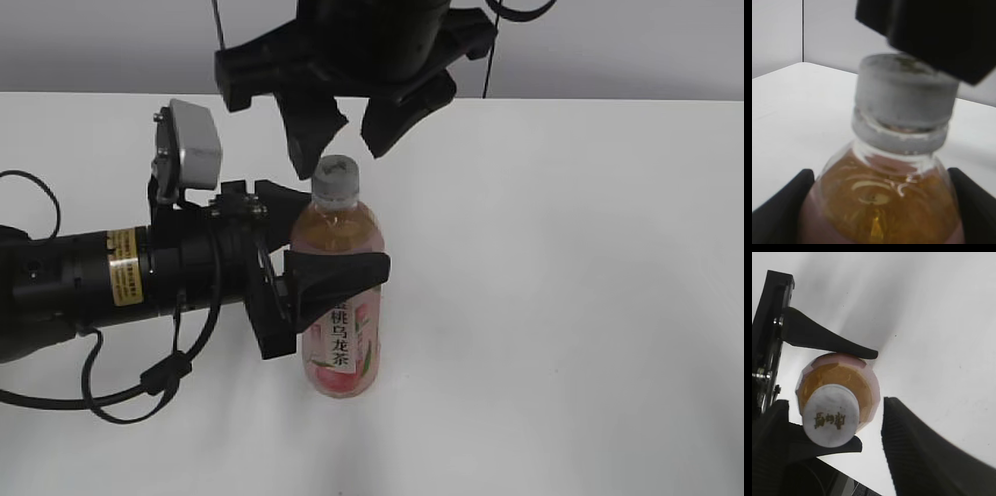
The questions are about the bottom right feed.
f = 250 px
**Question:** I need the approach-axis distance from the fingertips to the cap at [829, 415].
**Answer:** I'd say 6 millimeters.

